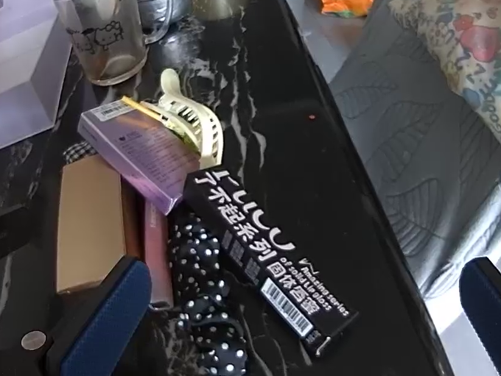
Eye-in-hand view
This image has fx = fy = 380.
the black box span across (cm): 2.9
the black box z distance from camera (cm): 18.1
